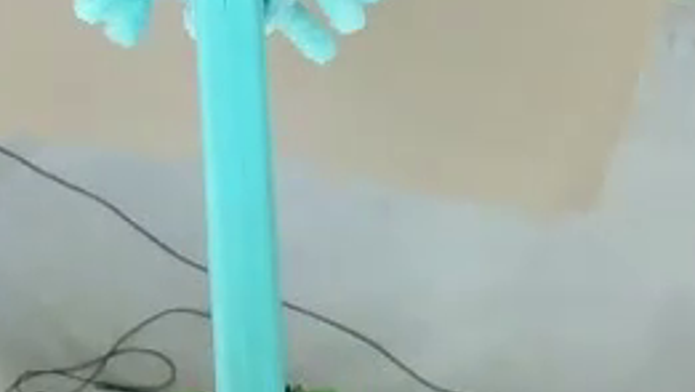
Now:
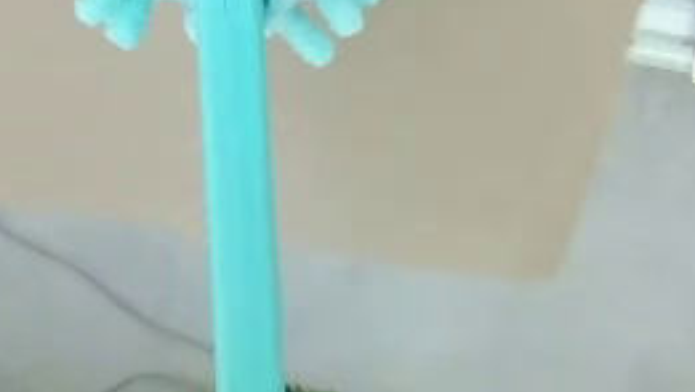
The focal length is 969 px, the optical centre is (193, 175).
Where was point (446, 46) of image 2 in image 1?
out of view
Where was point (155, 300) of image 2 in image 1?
[185, 233]
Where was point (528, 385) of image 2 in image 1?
[558, 319]
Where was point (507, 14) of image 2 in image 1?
out of view
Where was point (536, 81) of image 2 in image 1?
[568, 16]
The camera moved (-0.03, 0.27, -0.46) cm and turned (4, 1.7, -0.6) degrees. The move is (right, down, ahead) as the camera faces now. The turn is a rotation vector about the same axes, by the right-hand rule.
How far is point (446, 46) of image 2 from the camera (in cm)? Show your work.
Same point in image 1: out of view, so can't triangulate
Depth ≈ 46.2 cm
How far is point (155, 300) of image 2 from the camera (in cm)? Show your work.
Same point in image 1: (185, 233)
Lens distortion: small
Without the rotation = (185, 233) rotated by (-4, -1.7, 0.6) degrees = (155, 301)
Parallax in y = 301 − 300 = 1 px, too small to triangulate
Depth ≈ 175.0 cm
